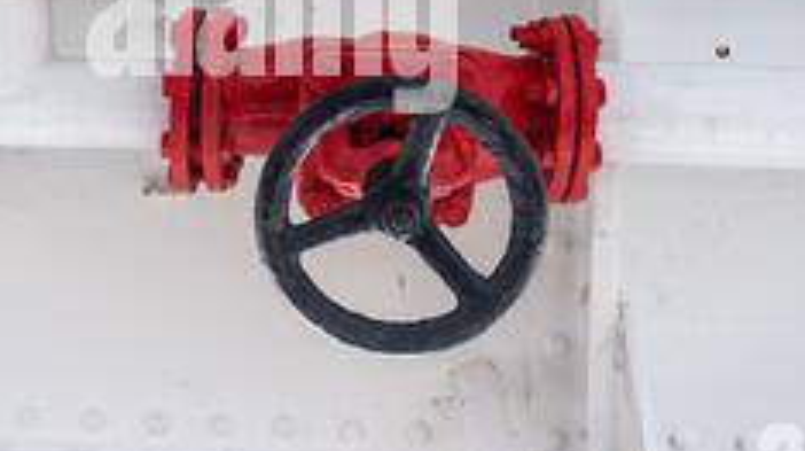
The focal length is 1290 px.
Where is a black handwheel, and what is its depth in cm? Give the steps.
Location: (404, 218)
Opposite edges: (259, 197), (545, 242)
Size in pixels = √((545 - 259)² + (242 - 197)²) = 290 px
Actual size ≈ 19.3 cm
Distance from the camera = focal length · actual size / size in pixels = 1290 · 19.3 / 290 = 85.9 cm
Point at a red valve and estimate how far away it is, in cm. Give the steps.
Location: (352, 156)
Opposite edges: (170, 108), (600, 111)
Size in pixels = √((600 - 170)² + (111 - 108)²) = 430 px
Actual size ≈ 31.3 cm
Distance from the camera = focal length · actual size / size in pixels = 1290 · 31.3 / 430 = 93.9 cm
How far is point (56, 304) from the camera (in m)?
1.23
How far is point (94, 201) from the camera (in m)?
1.22
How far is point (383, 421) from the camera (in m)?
1.22
